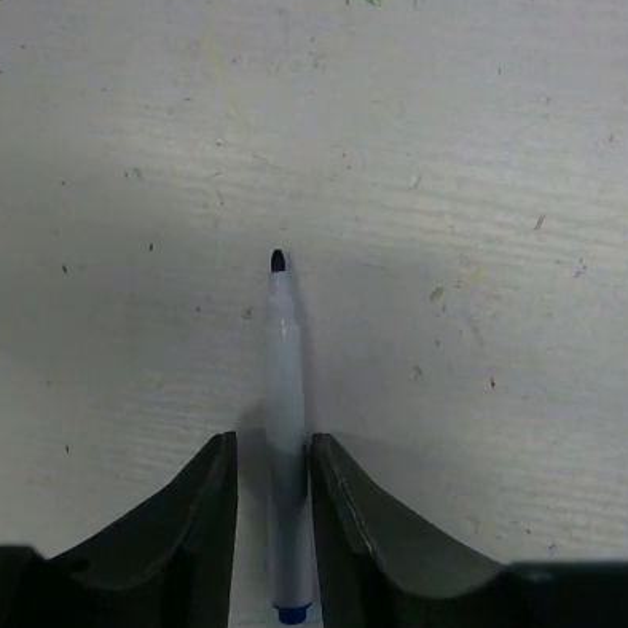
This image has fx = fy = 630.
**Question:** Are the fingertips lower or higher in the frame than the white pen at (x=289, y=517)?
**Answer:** higher

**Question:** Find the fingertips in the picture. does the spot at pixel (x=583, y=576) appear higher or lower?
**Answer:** lower

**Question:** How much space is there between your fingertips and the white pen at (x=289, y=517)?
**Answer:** 0.022 m

